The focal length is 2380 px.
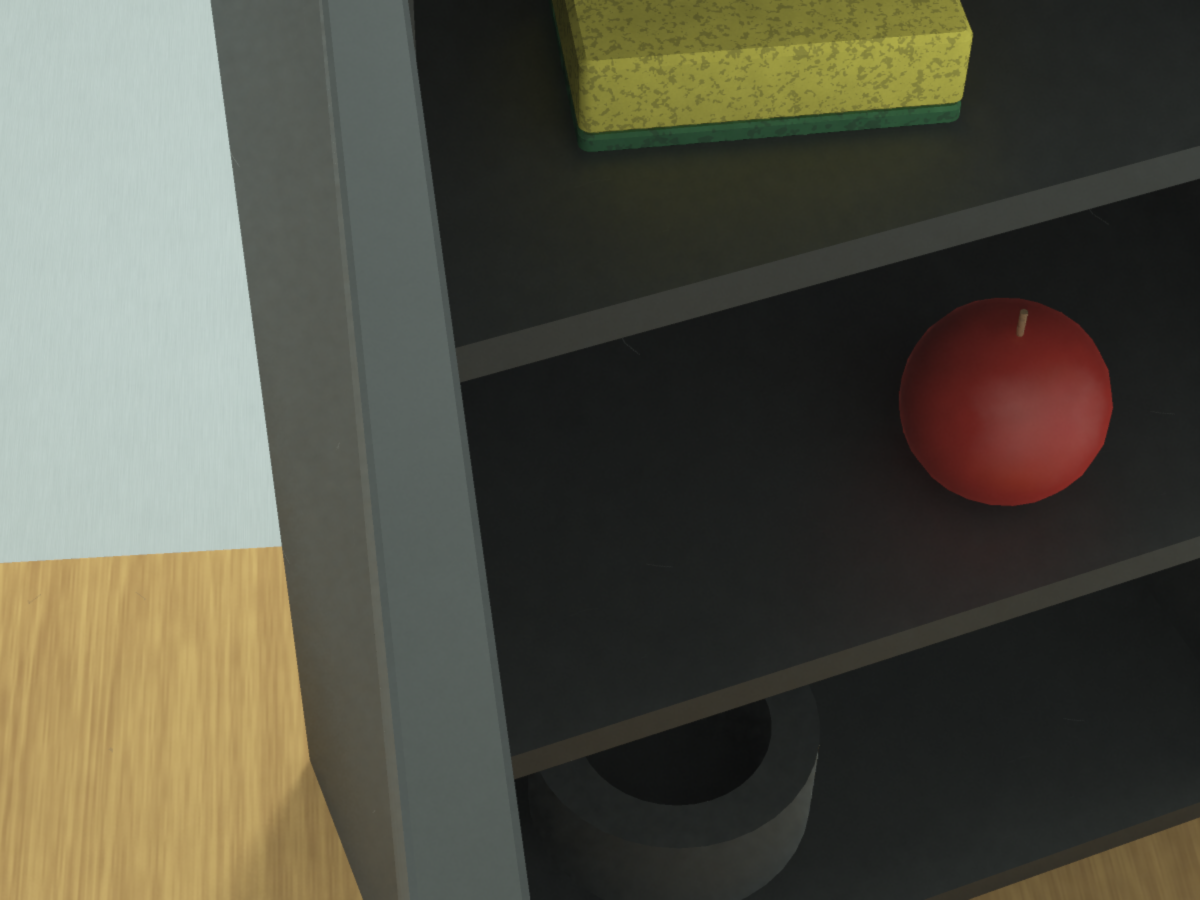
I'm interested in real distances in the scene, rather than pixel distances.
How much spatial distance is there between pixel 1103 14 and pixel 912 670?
38.0 centimetres

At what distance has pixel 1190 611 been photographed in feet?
3.289

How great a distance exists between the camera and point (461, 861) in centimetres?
28.2

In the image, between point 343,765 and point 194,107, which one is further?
point 194,107

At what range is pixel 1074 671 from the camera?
1003mm

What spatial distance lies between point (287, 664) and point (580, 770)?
0.167 m

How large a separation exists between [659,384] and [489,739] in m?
0.561

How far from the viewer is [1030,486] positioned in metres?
0.783

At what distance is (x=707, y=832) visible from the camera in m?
0.892

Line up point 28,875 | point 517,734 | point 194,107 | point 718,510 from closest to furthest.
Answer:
1. point 517,734
2. point 718,510
3. point 28,875
4. point 194,107

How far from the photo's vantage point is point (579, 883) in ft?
3.050

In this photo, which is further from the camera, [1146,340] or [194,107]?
[194,107]

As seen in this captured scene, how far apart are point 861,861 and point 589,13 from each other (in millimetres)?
424

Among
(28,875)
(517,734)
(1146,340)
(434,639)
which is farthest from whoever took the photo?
(28,875)

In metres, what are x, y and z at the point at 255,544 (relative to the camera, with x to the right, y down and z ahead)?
(-0.291, 0.080, 2.016)

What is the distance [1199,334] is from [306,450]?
1.103 feet

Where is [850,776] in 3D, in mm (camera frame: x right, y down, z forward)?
(102, 132, 967)

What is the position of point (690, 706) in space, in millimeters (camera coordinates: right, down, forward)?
(29, 82, 763)

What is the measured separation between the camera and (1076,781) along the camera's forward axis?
3.172ft

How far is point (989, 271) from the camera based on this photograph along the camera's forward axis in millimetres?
891

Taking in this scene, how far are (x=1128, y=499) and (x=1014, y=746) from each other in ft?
0.626

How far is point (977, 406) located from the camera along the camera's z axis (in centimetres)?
77.2
